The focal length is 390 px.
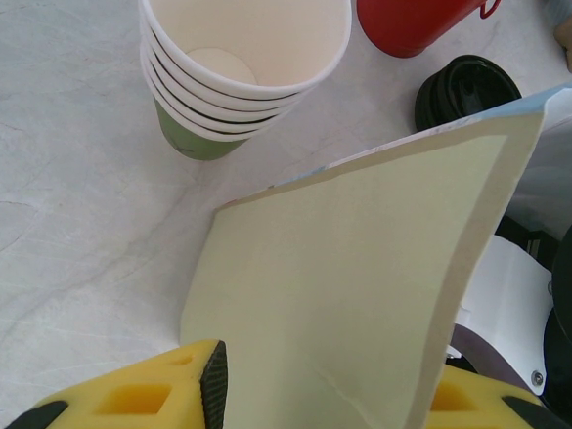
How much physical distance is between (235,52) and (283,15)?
2.37 inches

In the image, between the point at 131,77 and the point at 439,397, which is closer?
the point at 439,397

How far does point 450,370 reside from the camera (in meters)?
0.071

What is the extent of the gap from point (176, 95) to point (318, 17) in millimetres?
76

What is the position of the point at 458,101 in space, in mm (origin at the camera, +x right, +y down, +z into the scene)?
(157, -104, 351)

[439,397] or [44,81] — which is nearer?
[439,397]

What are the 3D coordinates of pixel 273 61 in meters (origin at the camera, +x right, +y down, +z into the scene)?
(-0.008, -0.092, 0.229)

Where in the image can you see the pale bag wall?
(364, 262)

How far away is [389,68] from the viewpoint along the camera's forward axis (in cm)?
38.5

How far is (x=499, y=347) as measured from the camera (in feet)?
0.483

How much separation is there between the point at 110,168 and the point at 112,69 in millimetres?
79

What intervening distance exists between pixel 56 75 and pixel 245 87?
0.212 m

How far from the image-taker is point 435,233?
0.072 m

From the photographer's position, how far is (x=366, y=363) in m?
0.075

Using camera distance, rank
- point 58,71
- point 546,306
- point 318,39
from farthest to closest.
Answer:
1. point 58,71
2. point 318,39
3. point 546,306

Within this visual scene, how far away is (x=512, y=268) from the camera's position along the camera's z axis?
0.510 ft

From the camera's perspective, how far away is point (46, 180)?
10.70 inches

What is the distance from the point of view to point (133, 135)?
0.970 feet

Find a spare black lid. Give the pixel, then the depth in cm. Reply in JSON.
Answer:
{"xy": [466, 88], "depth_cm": 35.7}
